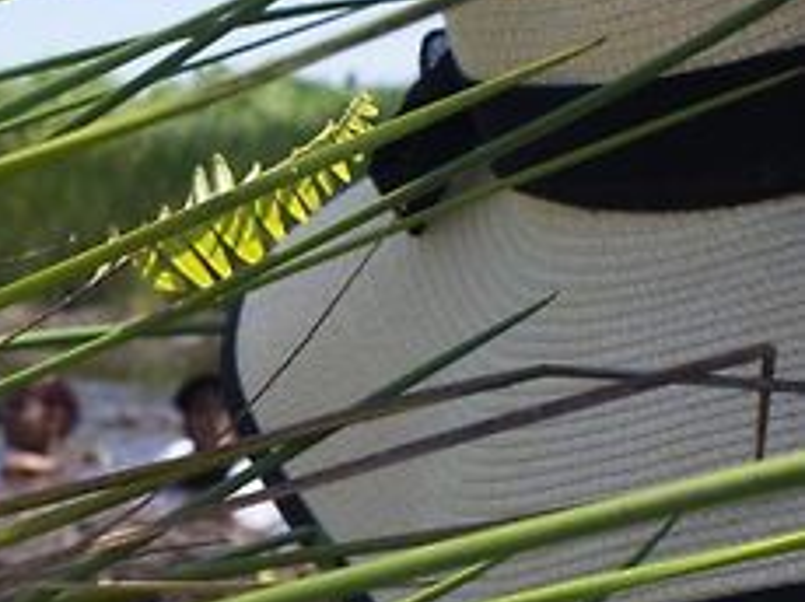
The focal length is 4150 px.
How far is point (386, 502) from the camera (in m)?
1.89
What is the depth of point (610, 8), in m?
1.80
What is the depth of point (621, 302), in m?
1.83
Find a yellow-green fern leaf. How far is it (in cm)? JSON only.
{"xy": [257, 211], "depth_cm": 193.2}
